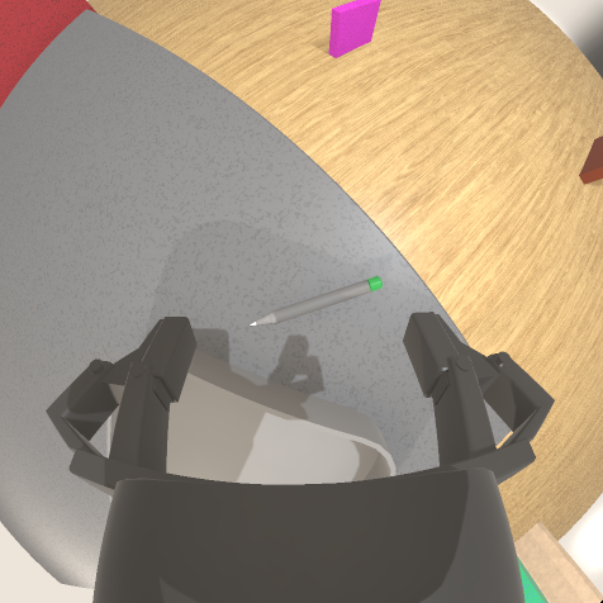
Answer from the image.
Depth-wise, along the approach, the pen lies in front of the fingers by 80 millimeters.
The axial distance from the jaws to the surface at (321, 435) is 31 millimeters.
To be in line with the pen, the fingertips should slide 16 millimeters to the right.
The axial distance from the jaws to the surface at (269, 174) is 138 millimeters.
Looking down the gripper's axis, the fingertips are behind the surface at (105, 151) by 174 millimeters.
